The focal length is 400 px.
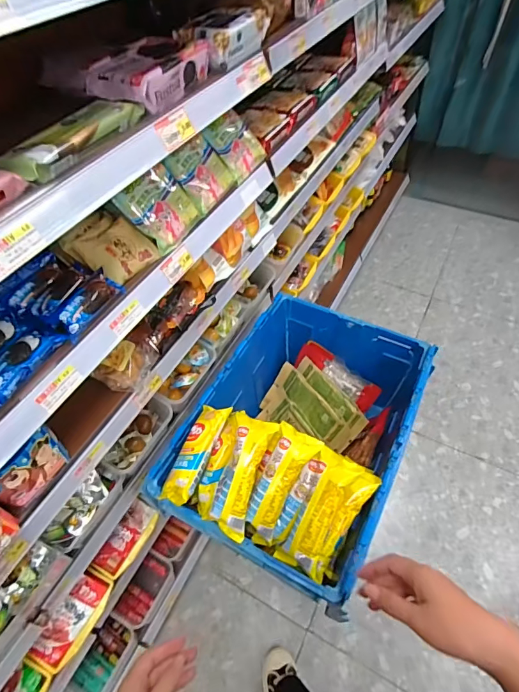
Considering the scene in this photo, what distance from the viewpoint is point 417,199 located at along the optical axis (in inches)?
97.16

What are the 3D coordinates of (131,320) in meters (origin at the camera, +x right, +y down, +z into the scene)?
(-0.199, -0.040, 0.622)

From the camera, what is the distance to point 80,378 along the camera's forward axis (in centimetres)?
56.5

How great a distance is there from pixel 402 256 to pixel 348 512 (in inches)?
72.22

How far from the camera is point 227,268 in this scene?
0.85 meters

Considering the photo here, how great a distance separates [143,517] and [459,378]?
1437mm

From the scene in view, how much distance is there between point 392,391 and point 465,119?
1992 millimetres

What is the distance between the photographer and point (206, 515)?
0.71 metres

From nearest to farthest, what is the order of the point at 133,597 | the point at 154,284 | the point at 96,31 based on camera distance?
the point at 154,284, the point at 96,31, the point at 133,597

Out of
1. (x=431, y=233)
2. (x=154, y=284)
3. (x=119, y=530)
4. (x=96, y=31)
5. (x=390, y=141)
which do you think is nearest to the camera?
(x=154, y=284)

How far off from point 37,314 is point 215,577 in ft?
3.60

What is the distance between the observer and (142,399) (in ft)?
2.40

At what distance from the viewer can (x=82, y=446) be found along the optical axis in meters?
0.65

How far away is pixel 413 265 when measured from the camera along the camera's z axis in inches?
86.34

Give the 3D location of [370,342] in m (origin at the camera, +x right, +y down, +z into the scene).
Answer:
(0.283, -0.009, 1.013)

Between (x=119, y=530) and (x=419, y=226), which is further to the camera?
(x=419, y=226)

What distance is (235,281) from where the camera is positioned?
2.978ft

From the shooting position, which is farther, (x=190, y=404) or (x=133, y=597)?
(x=133, y=597)

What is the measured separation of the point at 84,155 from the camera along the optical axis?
471 millimetres

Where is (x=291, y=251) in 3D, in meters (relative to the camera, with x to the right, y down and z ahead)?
(0.095, -0.282, 1.190)

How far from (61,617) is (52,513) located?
0.35m

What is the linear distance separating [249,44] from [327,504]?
782 mm

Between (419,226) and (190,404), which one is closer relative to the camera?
(190,404)
